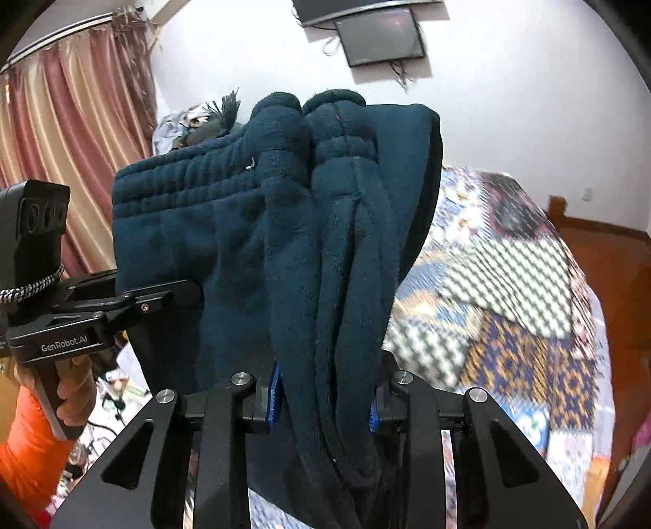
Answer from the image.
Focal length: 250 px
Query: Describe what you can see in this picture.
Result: A gripper holds up a dark teal piece of fabric in a room with a patchwork-covered bed, striped curtains and a white wall, while a hand in an orange sleeve grips a handheld device at the left.
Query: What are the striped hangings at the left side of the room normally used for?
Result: They are curtains, used to block light and give privacy.
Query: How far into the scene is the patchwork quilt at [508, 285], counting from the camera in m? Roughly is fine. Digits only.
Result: 0.34
